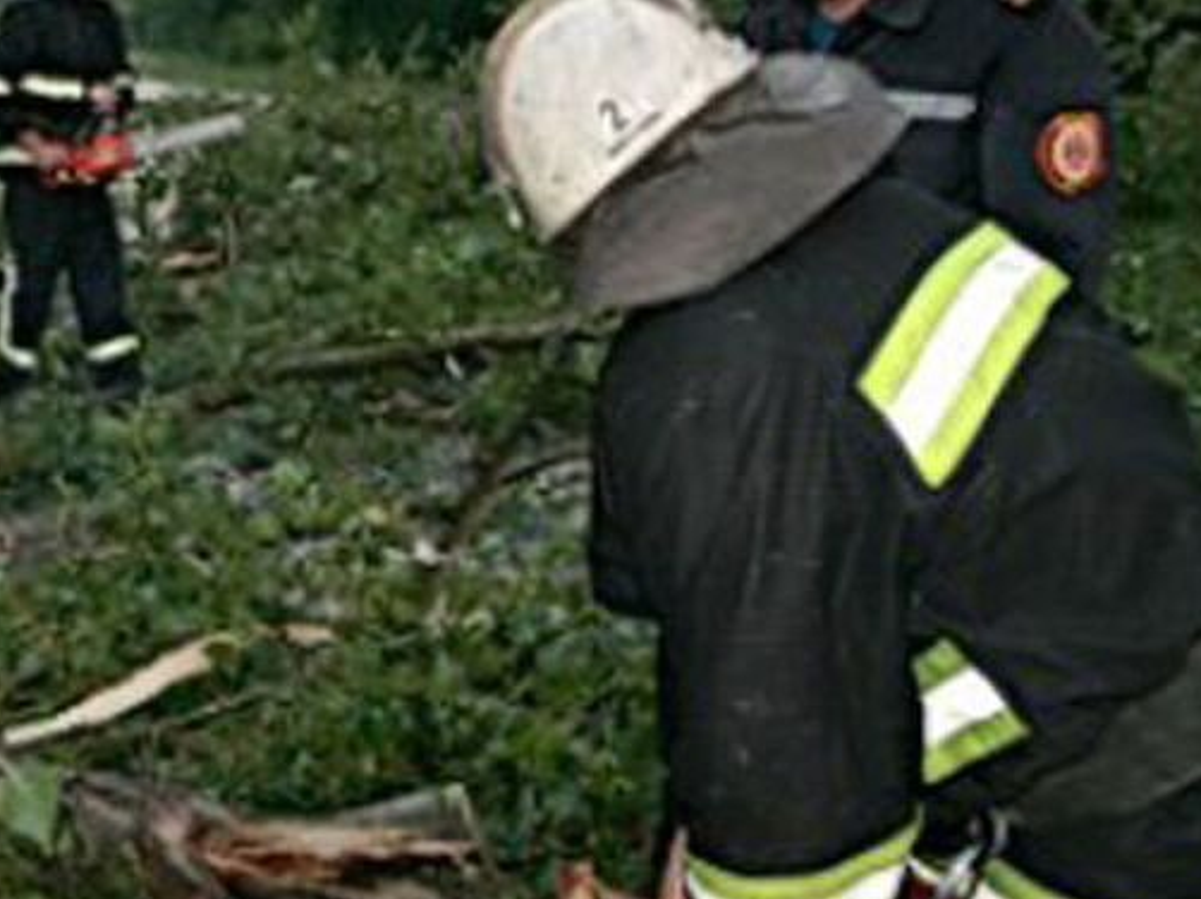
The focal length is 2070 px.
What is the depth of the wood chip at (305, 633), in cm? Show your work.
Edges: (280, 634), (337, 636)
Actual span ≈ 12.4 cm
Span in pixels = √((337 - 280)² + (636 - 634)²) = 57 px
Distance = focal length · actual span / span in pixels = 2070 · 12.4 / 57 = 450.3 cm
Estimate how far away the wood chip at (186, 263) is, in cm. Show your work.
Edges: (158, 263), (224, 263)
Actual span ≈ 32.8 cm
Span in pixels = 224 - 158 = 66 px
Distance = focal length · actual span / span in pixels = 2070 · 32.8 / 66 = 1028.7 cm
